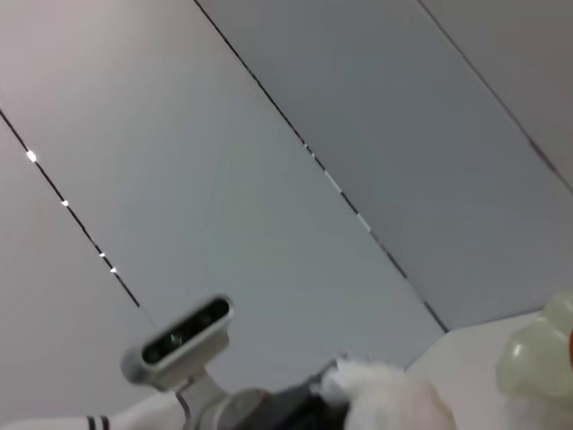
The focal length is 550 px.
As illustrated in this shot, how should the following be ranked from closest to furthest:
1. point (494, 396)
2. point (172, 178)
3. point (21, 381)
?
1. point (494, 396)
2. point (21, 381)
3. point (172, 178)

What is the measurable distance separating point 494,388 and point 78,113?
771 millimetres

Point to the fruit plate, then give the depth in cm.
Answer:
[542, 361], 55.8 cm

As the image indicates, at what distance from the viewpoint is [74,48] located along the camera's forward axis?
97.9 cm

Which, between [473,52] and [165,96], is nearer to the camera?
[473,52]

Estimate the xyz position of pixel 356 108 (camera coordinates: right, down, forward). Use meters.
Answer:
(0.110, -0.168, 0.866)

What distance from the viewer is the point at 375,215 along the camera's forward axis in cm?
98.5

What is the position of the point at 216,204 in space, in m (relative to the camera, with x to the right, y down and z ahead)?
(-0.123, -0.019, 0.969)

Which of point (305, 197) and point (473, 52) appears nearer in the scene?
point (473, 52)

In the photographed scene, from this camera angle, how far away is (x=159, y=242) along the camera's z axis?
3.046 ft

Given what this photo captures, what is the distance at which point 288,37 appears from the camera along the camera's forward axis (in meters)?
0.90

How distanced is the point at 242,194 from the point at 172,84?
0.24 m

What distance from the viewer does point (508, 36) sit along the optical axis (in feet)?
1.96

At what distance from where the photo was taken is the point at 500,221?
2.476 ft

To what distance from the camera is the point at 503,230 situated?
761 mm

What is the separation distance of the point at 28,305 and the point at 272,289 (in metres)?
0.38

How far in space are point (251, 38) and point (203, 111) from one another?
0.15 m

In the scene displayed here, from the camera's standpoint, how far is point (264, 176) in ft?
3.29
